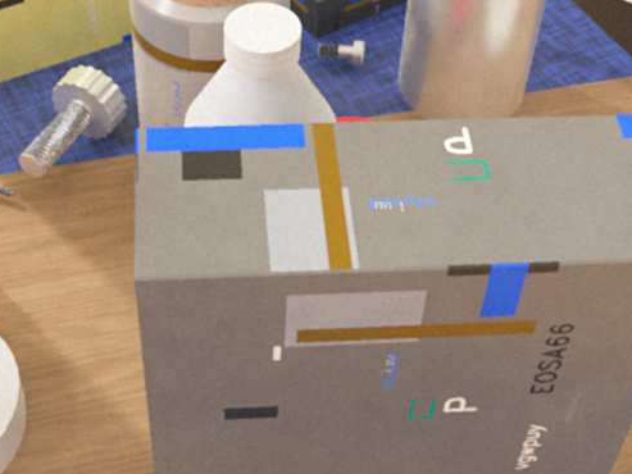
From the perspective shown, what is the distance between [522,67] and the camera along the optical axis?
27.09 inches

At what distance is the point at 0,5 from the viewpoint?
677 mm

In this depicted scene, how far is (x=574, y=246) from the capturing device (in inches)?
14.60

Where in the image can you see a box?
(400, 332)

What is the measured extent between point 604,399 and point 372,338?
0.093 meters

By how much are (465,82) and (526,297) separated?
321 millimetres

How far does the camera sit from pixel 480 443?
440 mm

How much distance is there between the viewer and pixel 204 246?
0.364 metres

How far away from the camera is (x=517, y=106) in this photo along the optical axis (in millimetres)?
716

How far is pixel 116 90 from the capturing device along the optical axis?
2.191ft

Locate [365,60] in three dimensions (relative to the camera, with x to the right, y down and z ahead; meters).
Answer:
(0.030, -0.105, 0.742)

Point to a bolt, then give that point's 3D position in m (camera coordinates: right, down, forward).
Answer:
[345, 51], at (0.017, -0.109, 0.731)

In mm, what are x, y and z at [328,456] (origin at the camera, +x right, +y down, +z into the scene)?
(5, 78, 438)

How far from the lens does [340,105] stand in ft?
2.346

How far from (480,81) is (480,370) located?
1.002ft
